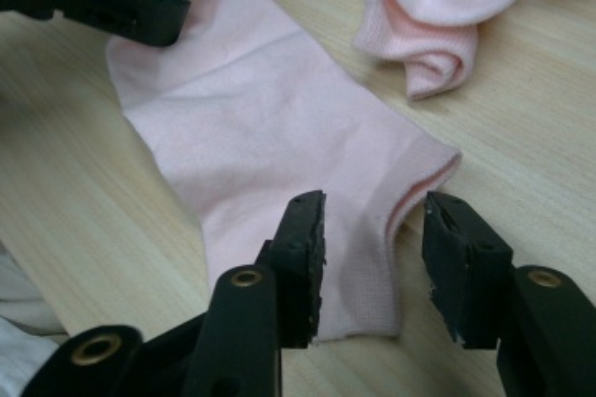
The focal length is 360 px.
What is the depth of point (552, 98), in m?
0.126
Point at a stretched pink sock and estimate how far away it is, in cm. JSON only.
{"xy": [262, 128], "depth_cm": 11.9}
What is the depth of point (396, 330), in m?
0.108
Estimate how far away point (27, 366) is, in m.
0.171
